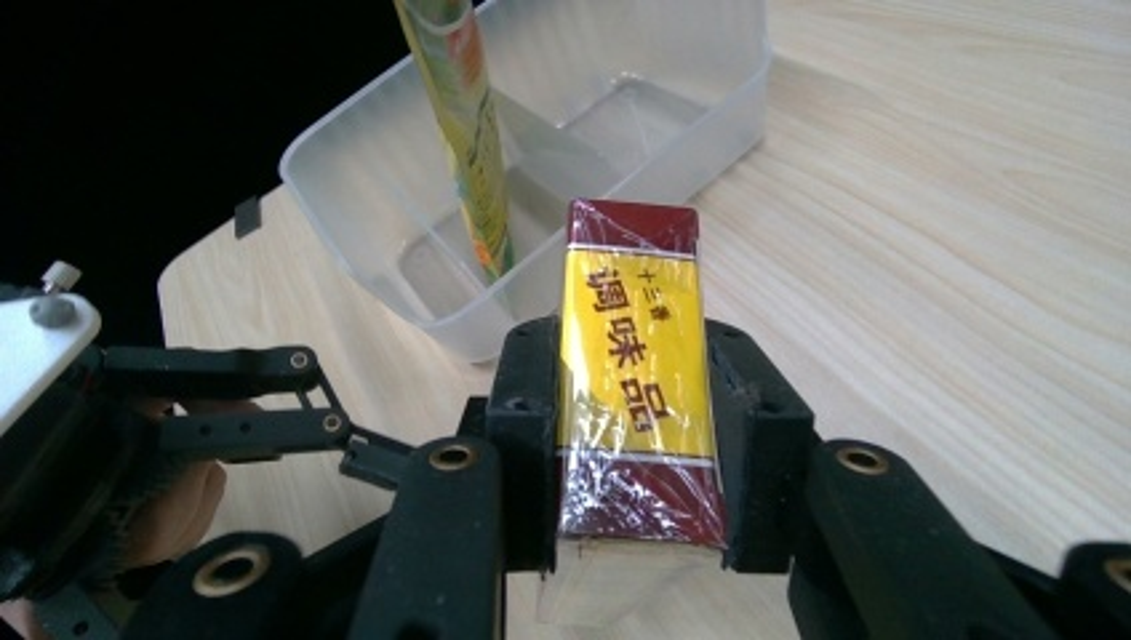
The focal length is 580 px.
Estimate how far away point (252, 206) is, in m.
0.473
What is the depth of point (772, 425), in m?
0.071
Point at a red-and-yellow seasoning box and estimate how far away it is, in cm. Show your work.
Pixel: (638, 457)
Edges: (561, 374), (708, 374)
Span in pixels = 708 - 561 = 147 px
Physical span ~ 2.1 cm
Depth = focal length * physical span / span in pixels = 580 * 2.1 / 147 = 8.3 cm
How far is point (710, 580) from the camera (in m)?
0.209
